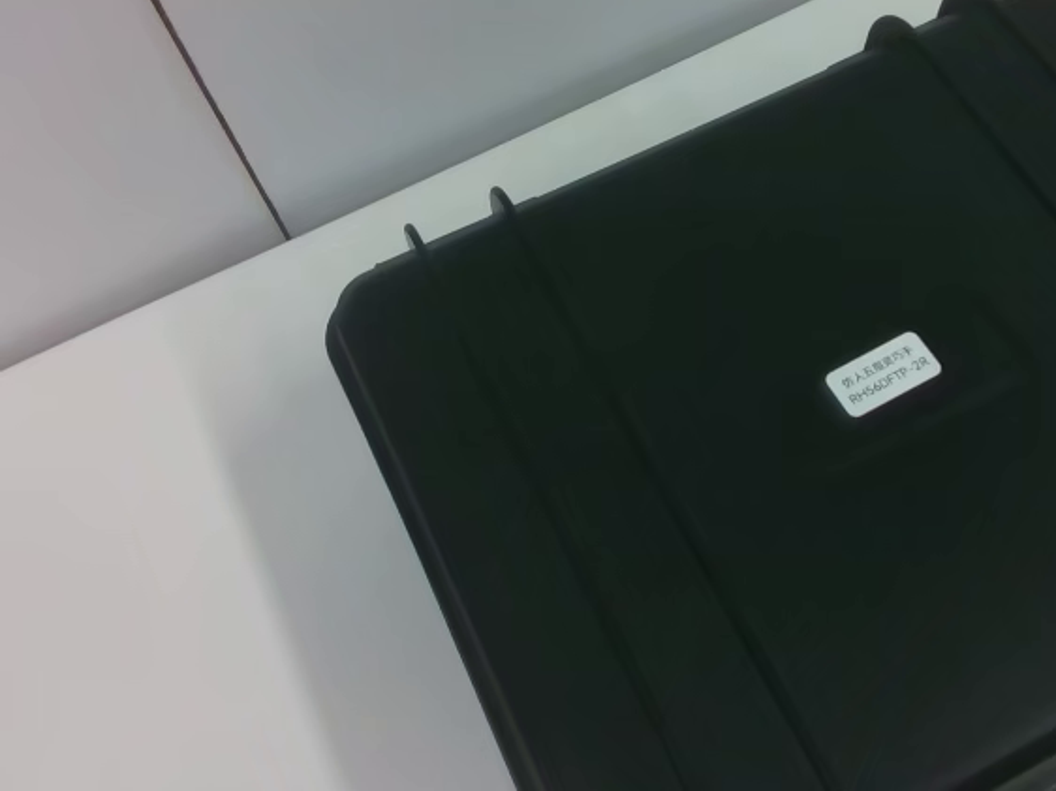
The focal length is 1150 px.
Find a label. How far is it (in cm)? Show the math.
Location: (882, 376)
Edge pixels: (836, 399), (929, 350)
Apparent span = √((929 − 836)² + (399 − 350)²) = 105 px
Real span ≈ 3.0 cm
Depth = focal length × real span ÷ apparent span = 1150 × 3.0 ÷ 105 = 32.9 cm
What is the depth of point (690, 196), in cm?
35.1
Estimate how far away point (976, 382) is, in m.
0.318
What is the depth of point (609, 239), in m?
0.348
